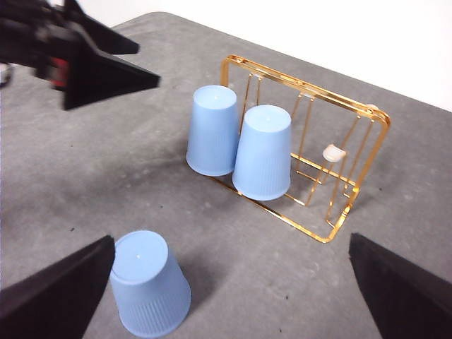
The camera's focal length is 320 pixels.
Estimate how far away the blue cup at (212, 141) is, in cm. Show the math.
Physical size ≈ 12.6 cm
Endpoints: (209, 175), (219, 85)
Size in pixels = √((219 - 209)² + (175 - 85)²) = 91 px
Distance = focal length × physical size / size in pixels = 320 × 12.6 / 91 = 44.3 cm
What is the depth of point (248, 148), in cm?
38.9
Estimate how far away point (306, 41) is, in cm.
75.9
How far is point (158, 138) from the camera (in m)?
0.576
